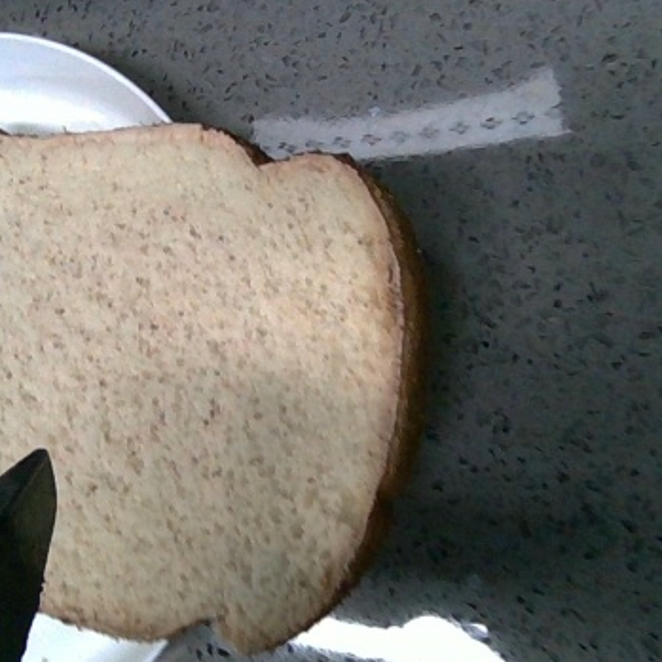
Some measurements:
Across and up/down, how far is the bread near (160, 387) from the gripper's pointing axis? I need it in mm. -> left: 34 mm, then down: 20 mm
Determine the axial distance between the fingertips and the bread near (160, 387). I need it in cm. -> 4.6 cm
